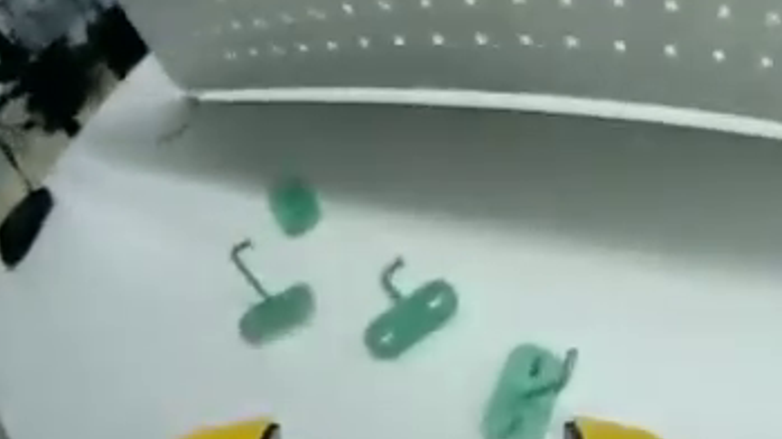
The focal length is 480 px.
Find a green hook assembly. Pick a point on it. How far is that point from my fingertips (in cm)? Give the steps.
Where the fingertips would meet: pixel (460, 398), depth ≈ 12.8 cm
Green hook assembly: pixel (415, 316), depth ≈ 20.1 cm
Ahead = object depth - fingertip depth = 20.1 - 12.8 = 7.3 cm
Right of the fingertips ≈ -1.4 cm
Down from the fingertips ≈ -0.7 cm
Distance = sqrt(ahead^2 + right^2 + down^2) = sqrt(7.3^2 + (-1.4)^2 + (-0.7)^2) = 7.5 cm
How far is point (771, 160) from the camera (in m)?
0.201
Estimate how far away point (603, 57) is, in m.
0.226
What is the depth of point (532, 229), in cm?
22.5
